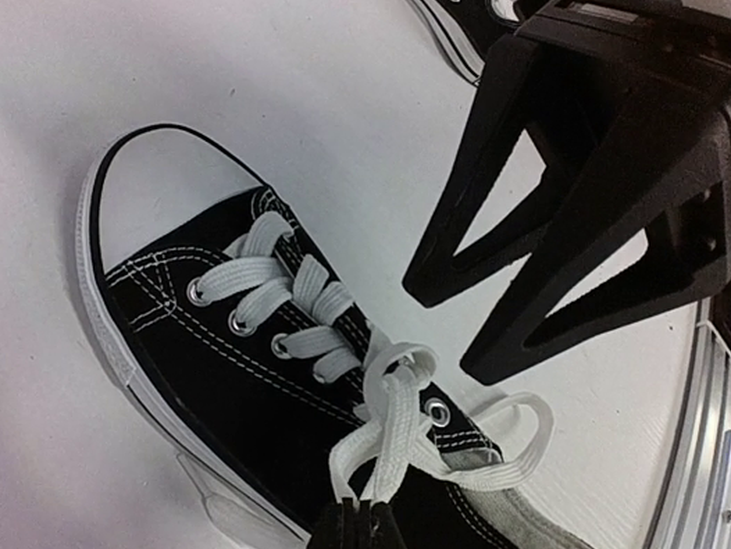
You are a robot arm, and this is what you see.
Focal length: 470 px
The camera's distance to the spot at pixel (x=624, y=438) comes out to 0.262 m.
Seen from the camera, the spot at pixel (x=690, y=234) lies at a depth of 0.101 m.
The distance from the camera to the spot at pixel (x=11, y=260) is 0.155 m.
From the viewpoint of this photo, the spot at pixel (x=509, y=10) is 0.367 m away.
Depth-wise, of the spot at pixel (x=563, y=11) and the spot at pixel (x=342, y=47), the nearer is the spot at pixel (x=563, y=11).
